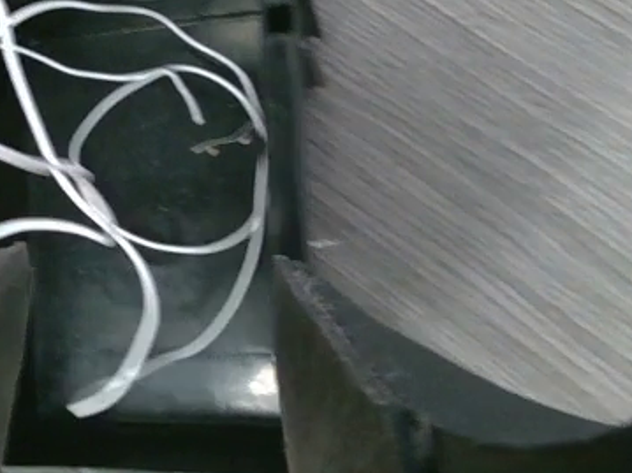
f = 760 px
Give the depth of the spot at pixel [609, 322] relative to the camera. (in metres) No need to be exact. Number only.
0.26
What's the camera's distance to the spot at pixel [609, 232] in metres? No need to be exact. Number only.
0.26
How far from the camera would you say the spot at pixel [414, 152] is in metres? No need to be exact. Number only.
0.26
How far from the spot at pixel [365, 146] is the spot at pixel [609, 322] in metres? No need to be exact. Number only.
0.09
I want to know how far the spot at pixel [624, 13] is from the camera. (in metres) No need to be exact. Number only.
0.26
